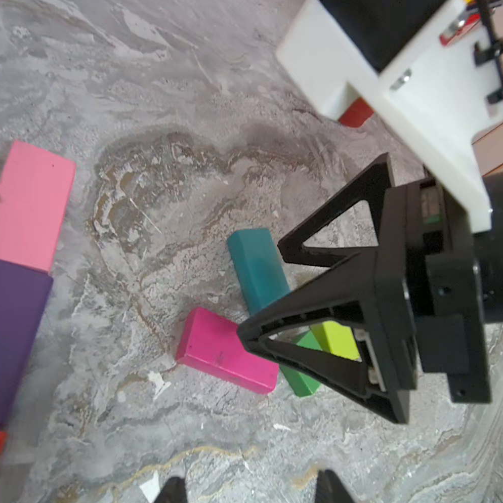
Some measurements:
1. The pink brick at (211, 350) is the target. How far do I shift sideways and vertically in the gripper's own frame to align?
You'd move 21 millimetres to the left and 21 millimetres down.
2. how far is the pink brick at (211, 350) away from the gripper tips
94 millimetres from the fingertips.
